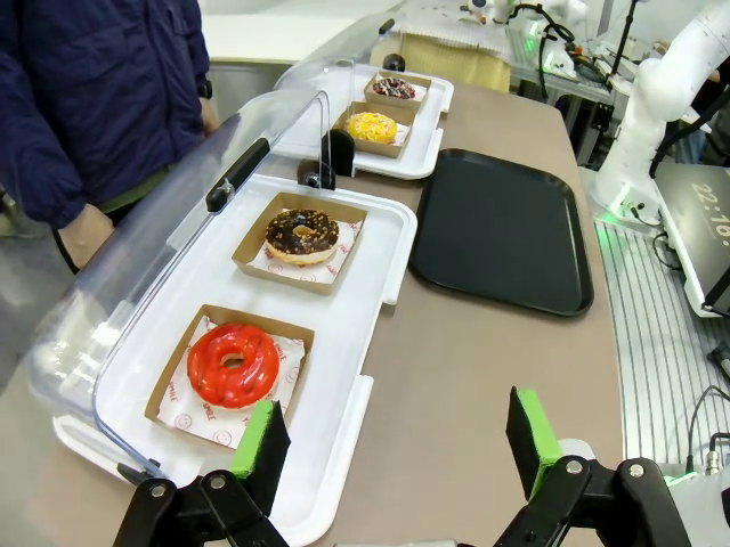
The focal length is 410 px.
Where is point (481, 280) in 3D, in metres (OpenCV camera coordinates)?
(0.142, -0.018, 0.525)

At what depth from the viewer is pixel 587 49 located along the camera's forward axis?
1868 mm

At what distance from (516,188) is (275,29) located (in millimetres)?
996

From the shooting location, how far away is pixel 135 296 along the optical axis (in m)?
0.242

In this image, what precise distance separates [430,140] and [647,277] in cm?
52.7

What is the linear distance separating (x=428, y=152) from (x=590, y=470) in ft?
2.181

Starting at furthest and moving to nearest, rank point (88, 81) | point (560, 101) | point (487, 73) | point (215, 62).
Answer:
point (560, 101) → point (487, 73) → point (215, 62) → point (88, 81)

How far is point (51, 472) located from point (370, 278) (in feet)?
1.433

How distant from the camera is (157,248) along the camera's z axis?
0.878 ft

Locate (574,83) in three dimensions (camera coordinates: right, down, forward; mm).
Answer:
(885, -931, 1501)

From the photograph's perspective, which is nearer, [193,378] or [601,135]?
[193,378]

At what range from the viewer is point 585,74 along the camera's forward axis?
160.0 centimetres

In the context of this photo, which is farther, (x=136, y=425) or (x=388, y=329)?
(x=388, y=329)

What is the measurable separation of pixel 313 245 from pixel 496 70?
4.896ft

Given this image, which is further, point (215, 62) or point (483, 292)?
point (215, 62)

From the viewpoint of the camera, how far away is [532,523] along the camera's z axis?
76 millimetres

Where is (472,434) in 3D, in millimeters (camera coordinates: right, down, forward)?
(100, 140, 388)

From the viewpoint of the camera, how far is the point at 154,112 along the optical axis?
57.8cm

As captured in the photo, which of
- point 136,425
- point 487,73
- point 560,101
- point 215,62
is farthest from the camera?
point 560,101

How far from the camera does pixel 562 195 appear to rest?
67.7 cm

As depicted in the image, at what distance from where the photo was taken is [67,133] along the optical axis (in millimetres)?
475

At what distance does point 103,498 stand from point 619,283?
878 mm

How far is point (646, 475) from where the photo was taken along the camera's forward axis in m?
0.081
